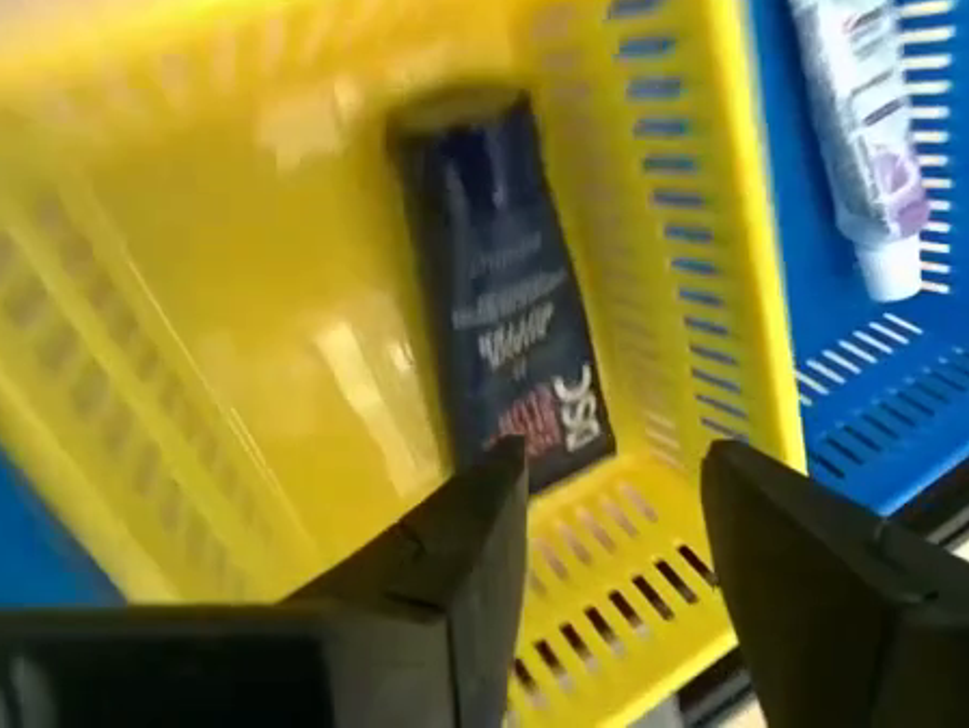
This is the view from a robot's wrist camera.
**Question:** Toward the dark oblong packet, does the white tube need to move up or down in the image?
(a) down
(b) up
**Answer:** a

**Question:** So in this frame, is the dark oblong packet off to the left or the right of the gripper?
(a) right
(b) left
**Answer:** b

**Question:** Should the gripper move to the right or to the left in order to line up with the white tube?
(a) right
(b) left
**Answer:** a

